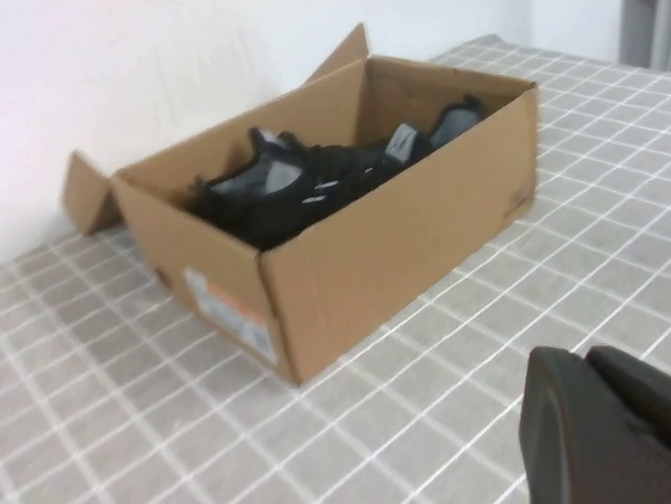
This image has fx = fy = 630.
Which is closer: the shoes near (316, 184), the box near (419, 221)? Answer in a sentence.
Pretty sure it's the box.
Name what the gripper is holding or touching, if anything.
Nothing
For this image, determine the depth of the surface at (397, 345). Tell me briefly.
Roughly 49.0 centimeters from the viewpoint.
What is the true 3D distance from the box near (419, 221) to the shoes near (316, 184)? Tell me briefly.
13.1 centimeters
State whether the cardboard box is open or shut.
Open
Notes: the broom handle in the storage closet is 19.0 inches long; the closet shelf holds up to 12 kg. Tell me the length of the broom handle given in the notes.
The broom handle is 19.0 inches long.
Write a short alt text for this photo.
An open cardboard box of dark shoes sits on a tiled floor beside a white wall.
